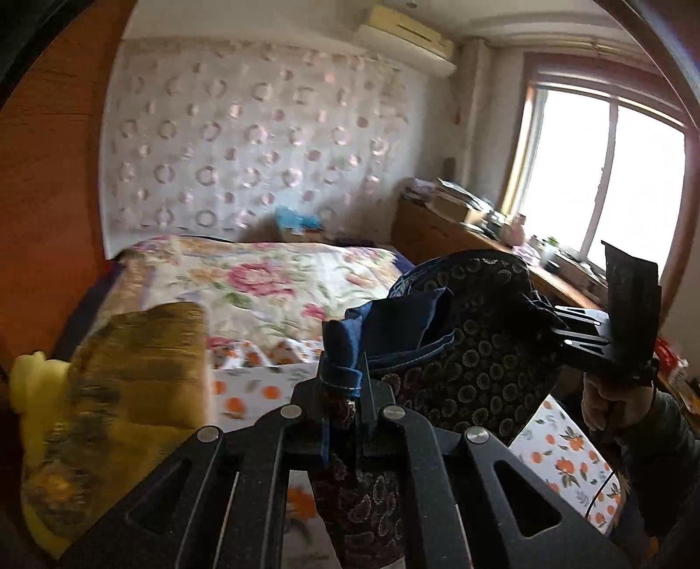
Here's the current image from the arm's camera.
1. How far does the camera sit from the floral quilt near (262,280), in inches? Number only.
37.0
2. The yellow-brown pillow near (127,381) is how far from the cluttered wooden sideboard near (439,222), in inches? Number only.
77.5
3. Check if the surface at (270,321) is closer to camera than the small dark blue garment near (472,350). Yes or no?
no
